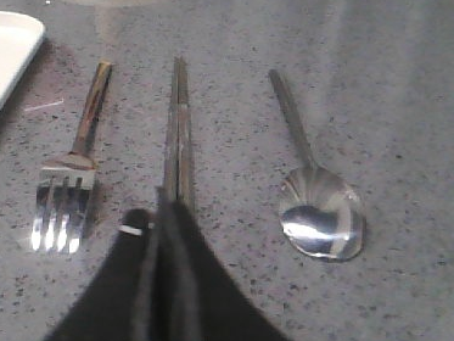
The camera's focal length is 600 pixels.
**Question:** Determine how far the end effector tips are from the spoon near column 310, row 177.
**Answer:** 19 cm

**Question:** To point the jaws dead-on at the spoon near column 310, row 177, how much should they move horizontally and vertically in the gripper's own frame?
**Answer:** 7 cm right, then 7 cm down

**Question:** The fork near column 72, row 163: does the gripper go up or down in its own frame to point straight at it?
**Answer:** down

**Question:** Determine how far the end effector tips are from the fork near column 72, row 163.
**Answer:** 16 cm

